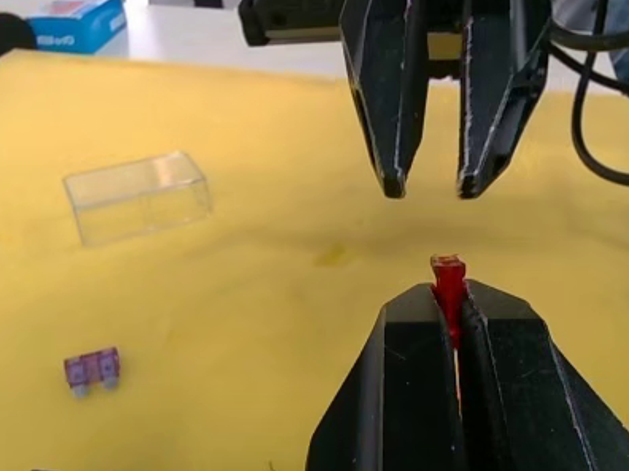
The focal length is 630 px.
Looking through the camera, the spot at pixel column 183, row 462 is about 20.7 centimetres away.
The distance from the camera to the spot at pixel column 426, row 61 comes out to 13.8 centimetres.
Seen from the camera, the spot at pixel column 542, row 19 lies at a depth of 12.2 centimetres.
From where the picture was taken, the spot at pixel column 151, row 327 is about 26.4 centimetres away.
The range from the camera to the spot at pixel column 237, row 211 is 33.5 centimetres.
